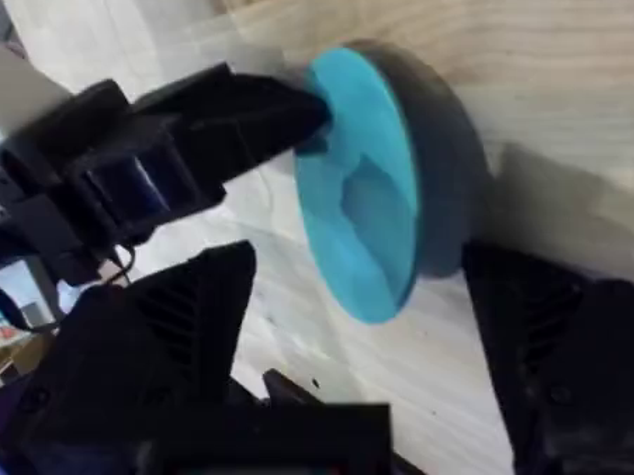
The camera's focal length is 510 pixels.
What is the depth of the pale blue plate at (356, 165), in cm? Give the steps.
Actual size: about 11.4 cm
Edges: (345, 47), (371, 322)
Size in the image = sqrt((371 - 345)^2 + (322 - 47)^2) = 276 px
Distance from the camera = focal length * actual size / size in the image = 510 * 11.4 / 276 = 21.1 cm
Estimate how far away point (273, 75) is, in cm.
26.4
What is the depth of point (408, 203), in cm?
18.8
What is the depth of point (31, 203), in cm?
20.1
